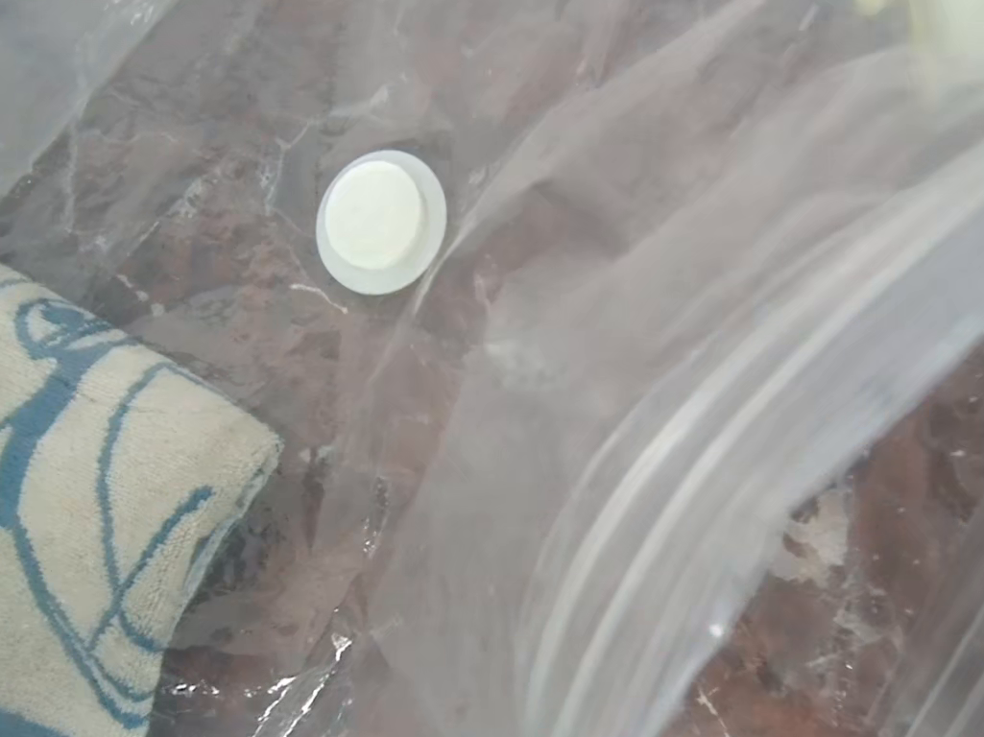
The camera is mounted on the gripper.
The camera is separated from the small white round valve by 271 millimetres.
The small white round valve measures 54 millimetres across.
